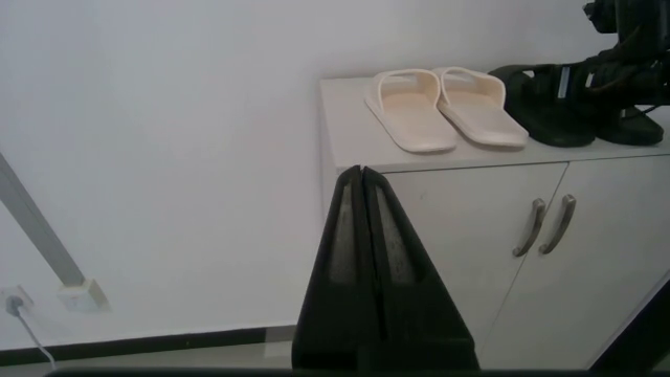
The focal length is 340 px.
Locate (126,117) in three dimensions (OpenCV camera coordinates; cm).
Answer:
(-29.9, -11.0, 48.9)

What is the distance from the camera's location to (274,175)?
57.1 centimetres

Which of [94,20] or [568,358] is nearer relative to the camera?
[94,20]

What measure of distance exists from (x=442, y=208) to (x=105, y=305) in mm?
717

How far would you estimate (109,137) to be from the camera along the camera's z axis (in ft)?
1.649

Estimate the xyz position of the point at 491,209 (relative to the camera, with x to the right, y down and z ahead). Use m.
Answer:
(0.161, 0.017, 0.341)

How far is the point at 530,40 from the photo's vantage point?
1.659 ft

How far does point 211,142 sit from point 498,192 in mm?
409

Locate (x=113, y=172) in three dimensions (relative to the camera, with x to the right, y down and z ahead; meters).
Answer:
(-0.346, -0.033, 0.533)

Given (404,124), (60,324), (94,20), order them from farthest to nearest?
(60,324)
(94,20)
(404,124)

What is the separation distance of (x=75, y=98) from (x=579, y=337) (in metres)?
0.834

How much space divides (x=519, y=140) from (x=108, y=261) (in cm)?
69.7

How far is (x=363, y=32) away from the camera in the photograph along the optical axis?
469mm

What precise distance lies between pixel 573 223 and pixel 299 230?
42.7cm

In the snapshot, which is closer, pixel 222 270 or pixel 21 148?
pixel 21 148

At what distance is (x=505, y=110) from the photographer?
1.239ft

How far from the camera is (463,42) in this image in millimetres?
493

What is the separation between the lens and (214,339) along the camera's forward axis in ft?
2.574

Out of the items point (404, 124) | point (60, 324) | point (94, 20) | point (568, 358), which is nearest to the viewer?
point (404, 124)

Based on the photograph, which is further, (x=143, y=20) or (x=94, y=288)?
(x=94, y=288)

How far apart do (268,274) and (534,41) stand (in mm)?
624

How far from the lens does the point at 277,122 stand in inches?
20.52

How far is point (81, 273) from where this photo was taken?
639mm
